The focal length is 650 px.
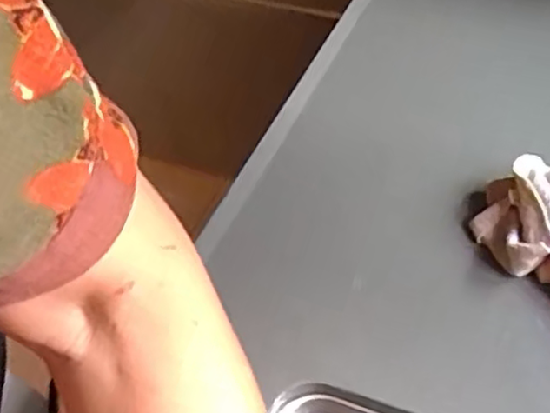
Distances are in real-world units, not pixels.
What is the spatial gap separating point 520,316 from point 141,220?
10.52 inches

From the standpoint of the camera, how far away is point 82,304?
0.26 meters

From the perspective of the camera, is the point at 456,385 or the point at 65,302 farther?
the point at 456,385

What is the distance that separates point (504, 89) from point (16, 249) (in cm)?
80.6

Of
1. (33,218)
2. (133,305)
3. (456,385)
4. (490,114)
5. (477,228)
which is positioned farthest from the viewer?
(490,114)

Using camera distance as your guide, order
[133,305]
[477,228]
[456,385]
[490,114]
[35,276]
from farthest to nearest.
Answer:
1. [490,114]
2. [477,228]
3. [456,385]
4. [133,305]
5. [35,276]

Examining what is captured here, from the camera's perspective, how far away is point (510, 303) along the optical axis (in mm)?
417

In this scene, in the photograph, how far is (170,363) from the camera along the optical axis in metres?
0.26

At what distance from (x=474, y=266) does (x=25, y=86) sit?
0.33 metres

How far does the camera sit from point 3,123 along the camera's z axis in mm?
196

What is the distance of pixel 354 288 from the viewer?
1.530ft

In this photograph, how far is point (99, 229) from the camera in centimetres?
23.9

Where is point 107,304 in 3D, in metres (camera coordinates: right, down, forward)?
(-0.063, 0.038, 0.258)

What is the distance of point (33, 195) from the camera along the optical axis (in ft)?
0.68

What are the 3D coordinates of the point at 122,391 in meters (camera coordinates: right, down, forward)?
(-0.059, 0.073, 0.264)

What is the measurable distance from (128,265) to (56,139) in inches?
2.43

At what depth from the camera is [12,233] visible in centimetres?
20.8

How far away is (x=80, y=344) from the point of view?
268 millimetres

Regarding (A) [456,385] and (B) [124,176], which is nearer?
(B) [124,176]

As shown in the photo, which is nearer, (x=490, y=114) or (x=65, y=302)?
(x=65, y=302)

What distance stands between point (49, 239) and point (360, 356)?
0.835 ft

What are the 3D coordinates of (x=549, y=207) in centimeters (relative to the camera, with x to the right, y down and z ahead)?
(17.8, 0.1, 40.3)

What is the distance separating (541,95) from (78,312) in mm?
781
